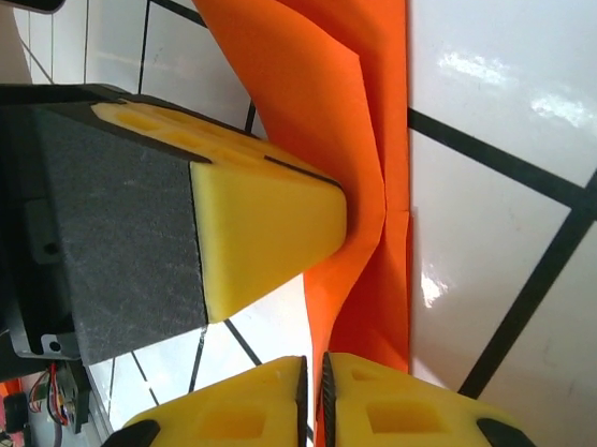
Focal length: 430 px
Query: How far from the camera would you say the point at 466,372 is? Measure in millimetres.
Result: 90 millimetres
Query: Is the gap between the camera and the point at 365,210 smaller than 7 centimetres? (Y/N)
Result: N
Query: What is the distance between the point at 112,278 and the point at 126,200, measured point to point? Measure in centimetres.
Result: 1.8 centimetres
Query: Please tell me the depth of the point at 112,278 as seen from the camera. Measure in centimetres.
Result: 9.1 centimetres
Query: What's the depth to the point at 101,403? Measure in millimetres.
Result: 345 millimetres
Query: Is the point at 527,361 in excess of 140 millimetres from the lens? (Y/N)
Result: N
